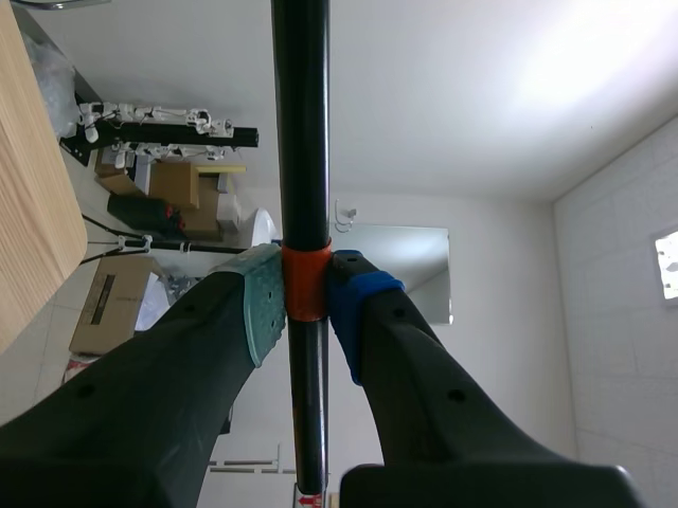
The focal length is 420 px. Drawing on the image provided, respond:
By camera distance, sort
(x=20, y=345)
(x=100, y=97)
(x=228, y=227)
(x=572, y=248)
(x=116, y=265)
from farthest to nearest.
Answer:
(x=572, y=248)
(x=228, y=227)
(x=116, y=265)
(x=100, y=97)
(x=20, y=345)

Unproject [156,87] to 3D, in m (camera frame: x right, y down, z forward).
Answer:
(-0.815, -0.709, 1.767)

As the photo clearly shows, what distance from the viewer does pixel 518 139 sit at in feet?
7.118

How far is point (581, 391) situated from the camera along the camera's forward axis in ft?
8.124

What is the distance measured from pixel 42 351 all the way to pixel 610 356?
2.769 meters

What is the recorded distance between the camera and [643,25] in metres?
1.491

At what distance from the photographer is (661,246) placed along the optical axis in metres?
2.008

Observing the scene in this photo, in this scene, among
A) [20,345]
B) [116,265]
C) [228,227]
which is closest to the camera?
[20,345]

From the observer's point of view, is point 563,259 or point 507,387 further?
point 563,259

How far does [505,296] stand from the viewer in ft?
8.781

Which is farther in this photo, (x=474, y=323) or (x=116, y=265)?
(x=474, y=323)

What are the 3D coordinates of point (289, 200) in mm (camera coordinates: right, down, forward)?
(-15, -13, 110)

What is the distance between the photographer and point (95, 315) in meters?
1.927

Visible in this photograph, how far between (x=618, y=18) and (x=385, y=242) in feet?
5.300

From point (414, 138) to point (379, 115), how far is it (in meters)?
0.267

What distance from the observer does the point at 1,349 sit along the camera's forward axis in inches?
16.91

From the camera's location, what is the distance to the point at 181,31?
1.498 metres

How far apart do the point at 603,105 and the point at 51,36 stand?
2.326 meters

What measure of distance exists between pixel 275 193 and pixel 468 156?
46.42 inches

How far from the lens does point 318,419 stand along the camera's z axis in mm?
140

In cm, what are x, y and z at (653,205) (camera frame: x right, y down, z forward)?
(155.5, -23.2, 206.9)

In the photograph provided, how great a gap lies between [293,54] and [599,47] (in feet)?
6.366

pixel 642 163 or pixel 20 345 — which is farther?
pixel 642 163
